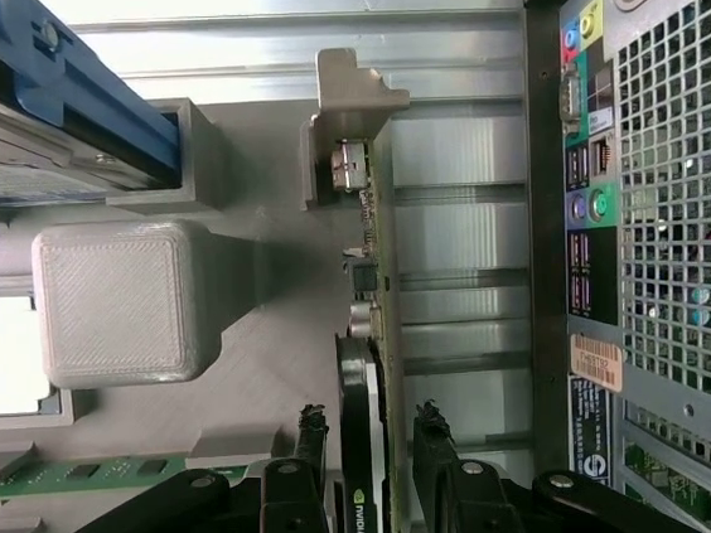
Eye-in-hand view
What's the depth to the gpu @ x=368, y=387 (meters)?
About 0.150 m from the camera.
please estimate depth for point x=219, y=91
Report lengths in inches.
I'd estimate 8.9 in.
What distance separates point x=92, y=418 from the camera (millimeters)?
218 mm or so.
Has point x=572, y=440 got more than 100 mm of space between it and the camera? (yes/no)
Yes.
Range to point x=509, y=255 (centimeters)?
Looks like 23.4 cm.
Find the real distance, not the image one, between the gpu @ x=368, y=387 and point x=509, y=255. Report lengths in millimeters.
Looks like 117 mm.
